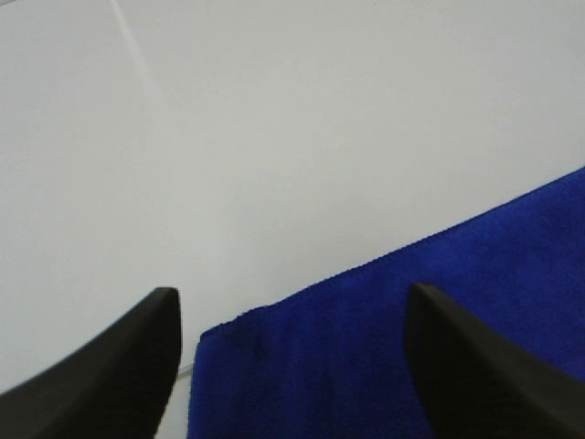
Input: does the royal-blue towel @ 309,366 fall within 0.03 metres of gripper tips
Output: No.
